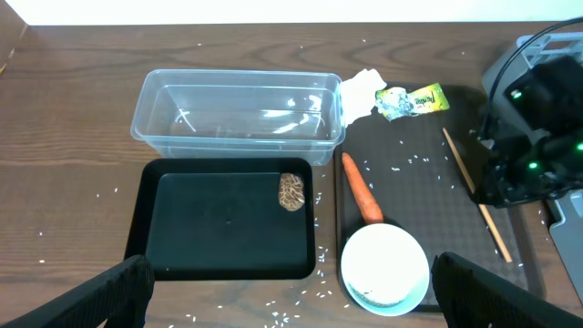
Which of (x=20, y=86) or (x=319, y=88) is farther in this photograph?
(x=20, y=86)

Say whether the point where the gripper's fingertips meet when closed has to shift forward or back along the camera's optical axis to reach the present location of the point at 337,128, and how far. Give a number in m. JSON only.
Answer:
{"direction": "forward", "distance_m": 0.360}

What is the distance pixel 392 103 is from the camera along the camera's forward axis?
1.829ft

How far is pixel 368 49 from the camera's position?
2.100 feet

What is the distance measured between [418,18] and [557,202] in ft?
1.525

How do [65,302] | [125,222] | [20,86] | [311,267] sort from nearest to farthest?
1. [65,302]
2. [311,267]
3. [125,222]
4. [20,86]

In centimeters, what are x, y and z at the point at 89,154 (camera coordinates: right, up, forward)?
(-36.8, 1.8, 52.8)

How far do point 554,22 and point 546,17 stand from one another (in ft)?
0.083

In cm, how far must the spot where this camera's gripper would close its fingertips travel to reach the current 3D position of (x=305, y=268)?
37.2

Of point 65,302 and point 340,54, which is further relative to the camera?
point 340,54

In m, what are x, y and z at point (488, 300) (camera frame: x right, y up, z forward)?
(0.047, -0.032, 0.070)

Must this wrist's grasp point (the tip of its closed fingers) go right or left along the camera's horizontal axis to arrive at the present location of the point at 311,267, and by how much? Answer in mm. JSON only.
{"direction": "right", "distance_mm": 28}

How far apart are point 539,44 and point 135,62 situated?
78.7 cm

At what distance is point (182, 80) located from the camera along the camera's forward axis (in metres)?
0.501

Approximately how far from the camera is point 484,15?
26.13 inches

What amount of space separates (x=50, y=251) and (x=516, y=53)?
2.734 ft

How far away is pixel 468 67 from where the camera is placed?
620 mm

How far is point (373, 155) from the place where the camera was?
52.6 centimetres

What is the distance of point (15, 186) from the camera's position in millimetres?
501

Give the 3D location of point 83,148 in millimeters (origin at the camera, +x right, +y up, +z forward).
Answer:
(-382, 28, 533)

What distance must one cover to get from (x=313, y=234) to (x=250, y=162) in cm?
15.5

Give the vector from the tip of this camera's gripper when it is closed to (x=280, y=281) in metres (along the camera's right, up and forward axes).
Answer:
(-0.019, -0.140, 0.341)

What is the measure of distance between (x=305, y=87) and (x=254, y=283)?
0.323 m

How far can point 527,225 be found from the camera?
47.7 centimetres

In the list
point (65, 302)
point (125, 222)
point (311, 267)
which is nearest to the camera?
point (65, 302)

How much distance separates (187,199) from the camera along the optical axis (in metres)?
0.489

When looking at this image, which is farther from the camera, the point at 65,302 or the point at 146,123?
the point at 146,123
